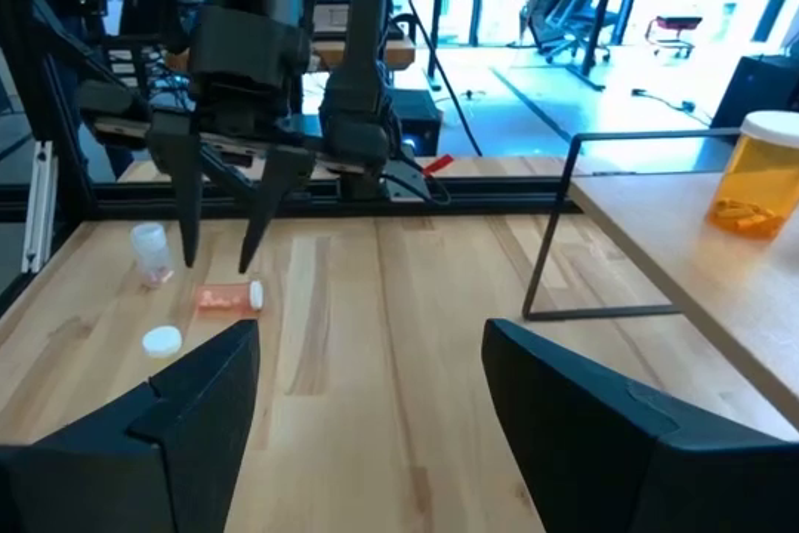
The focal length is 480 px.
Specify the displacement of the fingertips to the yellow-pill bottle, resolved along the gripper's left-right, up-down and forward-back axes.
Shift 0.238 m right, 0.003 m up and 0.180 m forward.
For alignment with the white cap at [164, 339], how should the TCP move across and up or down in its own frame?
The in-plane displacement from the gripper axis to the white cap at [164, 339] amounts to 0.135 m left and 0.119 m down.
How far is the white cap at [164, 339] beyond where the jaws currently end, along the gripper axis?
Something like 0.208 m.
